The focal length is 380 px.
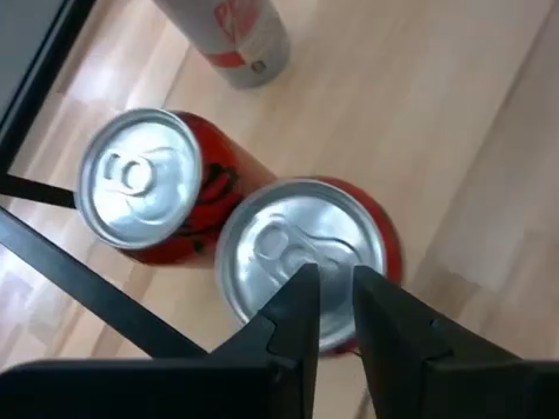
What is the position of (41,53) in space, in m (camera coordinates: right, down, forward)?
(-0.233, -0.153, 0.387)

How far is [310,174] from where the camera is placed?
0.252 metres

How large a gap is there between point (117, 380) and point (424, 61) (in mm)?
258

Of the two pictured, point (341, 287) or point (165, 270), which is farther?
point (165, 270)

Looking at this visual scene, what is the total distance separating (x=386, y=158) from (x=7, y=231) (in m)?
0.197

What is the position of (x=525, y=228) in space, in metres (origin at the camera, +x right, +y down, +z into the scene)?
(0.166, 0.013, 0.247)

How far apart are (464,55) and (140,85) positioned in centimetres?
27.7

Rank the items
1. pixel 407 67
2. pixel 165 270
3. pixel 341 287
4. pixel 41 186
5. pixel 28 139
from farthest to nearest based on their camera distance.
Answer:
1. pixel 28 139
2. pixel 165 270
3. pixel 407 67
4. pixel 41 186
5. pixel 341 287

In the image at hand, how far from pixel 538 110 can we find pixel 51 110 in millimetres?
432

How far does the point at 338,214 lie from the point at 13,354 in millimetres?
382

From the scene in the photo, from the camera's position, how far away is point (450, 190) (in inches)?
8.84

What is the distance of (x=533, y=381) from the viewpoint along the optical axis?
3.4 cm

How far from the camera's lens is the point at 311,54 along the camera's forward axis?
267 mm

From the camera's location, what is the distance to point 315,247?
118 millimetres

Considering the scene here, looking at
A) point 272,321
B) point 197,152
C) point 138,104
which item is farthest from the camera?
point 138,104

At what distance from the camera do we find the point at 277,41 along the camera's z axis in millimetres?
250

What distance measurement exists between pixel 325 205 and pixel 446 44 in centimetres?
18.4

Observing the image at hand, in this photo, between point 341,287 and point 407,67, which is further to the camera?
point 407,67

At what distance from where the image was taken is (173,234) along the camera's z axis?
137 mm

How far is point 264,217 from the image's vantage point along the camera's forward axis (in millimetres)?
125

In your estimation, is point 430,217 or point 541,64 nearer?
point 430,217

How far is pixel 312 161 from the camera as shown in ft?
0.831

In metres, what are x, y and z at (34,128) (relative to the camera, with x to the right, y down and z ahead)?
(-0.245, -0.081, 0.395)
